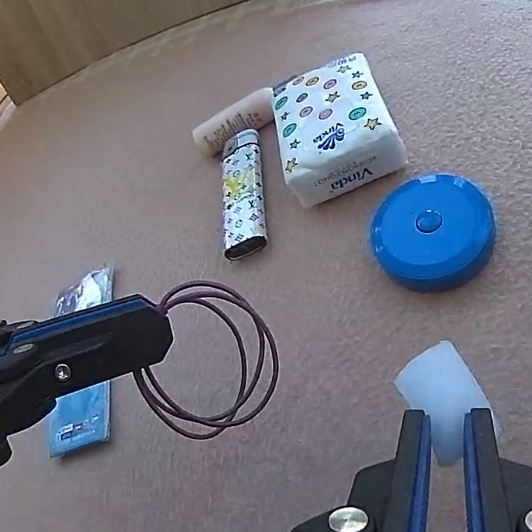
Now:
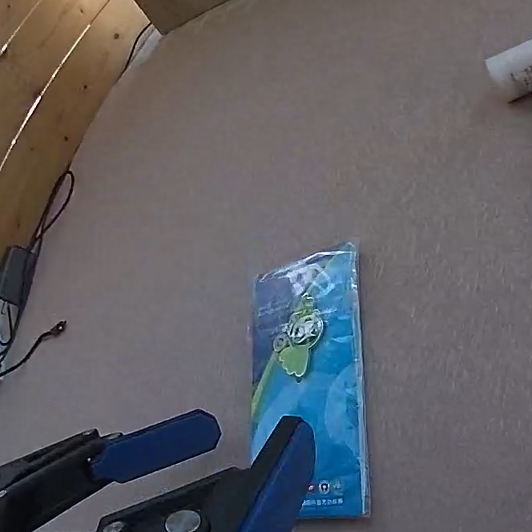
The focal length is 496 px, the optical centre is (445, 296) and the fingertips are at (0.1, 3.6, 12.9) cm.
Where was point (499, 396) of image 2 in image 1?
[176, 347]
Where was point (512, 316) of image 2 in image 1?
[187, 297]
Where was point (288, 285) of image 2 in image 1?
[72, 298]
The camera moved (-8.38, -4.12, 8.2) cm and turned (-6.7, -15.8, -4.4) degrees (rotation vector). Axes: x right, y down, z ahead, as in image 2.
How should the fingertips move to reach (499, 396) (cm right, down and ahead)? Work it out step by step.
In image 1: (176, 347)
Lens distortion: too large to triangulate
Depth by eye ~ 15.7 cm
Right of the camera = (x - centre x) * depth / focal length = (499 - 445) * 15.7 / 496 = 1.7 cm
Down from the camera = (y - centre y) * depth / focal length = (396 - 296) * 15.7 / 496 = 3.2 cm
Offset = (right, down, depth) - fingertips = (1.7, 3.2, 15.7) - (0.1, 3.6, 12.9) = (1.6, -0.4, 2.8) cm
Between the fingers? no
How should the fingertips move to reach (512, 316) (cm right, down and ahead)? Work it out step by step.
In image 1: (187, 297)
Lens distortion: too large to triangulate
Depth by eye ~ 16.5 cm
Right of the camera = (x - centre x) * depth / focal length = (512 - 445) * 16.5 / 496 = 2.2 cm
Down from the camera = (y - centre y) * depth / focal length = (316 - 296) * 16.5 / 496 = 0.7 cm
Offset = (right, down, depth) - fingertips = (2.2, 0.7, 16.5) - (0.1, 3.6, 12.9) = (2.1, -2.9, 3.6) cm
Between the fingers? no
